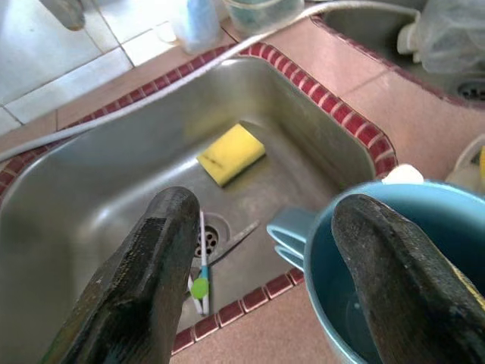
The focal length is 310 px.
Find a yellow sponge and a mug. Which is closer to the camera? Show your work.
Yellow sponge: pixel (236, 149), depth ≈ 49.2 cm
Mug: pixel (447, 211), depth ≈ 12.8 cm
Comparison: 12.8 < 49.2
Answer: mug
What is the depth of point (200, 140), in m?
0.51
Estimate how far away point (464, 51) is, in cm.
43.7
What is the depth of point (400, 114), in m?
0.28
